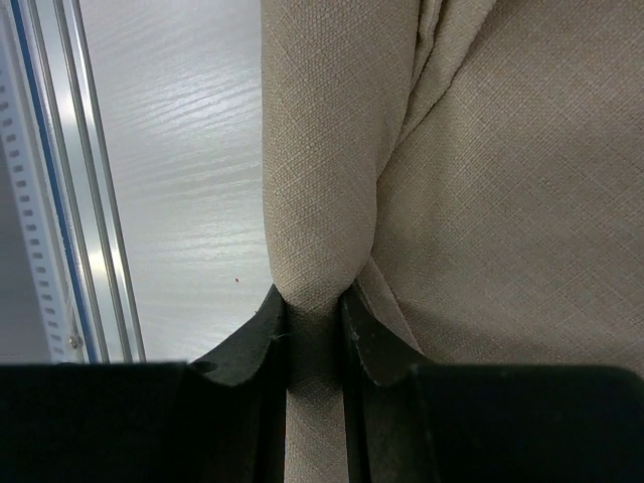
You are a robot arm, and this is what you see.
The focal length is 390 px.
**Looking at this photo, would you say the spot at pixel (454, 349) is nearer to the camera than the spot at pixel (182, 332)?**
Yes

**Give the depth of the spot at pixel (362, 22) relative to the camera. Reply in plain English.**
The camera sees the spot at pixel (362, 22) at a depth of 0.11 metres.

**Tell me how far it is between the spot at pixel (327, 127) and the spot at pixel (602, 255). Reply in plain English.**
The spot at pixel (327, 127) and the spot at pixel (602, 255) sit about 0.08 metres from each other.

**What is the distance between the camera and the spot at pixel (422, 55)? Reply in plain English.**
From the viewpoint of this photo, the spot at pixel (422, 55) is 0.12 metres away.

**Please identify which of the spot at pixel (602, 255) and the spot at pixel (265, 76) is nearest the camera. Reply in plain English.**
Weighing the spot at pixel (602, 255) against the spot at pixel (265, 76) for camera distance, the nearer is the spot at pixel (602, 255).

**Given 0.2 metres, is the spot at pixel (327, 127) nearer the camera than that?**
Yes

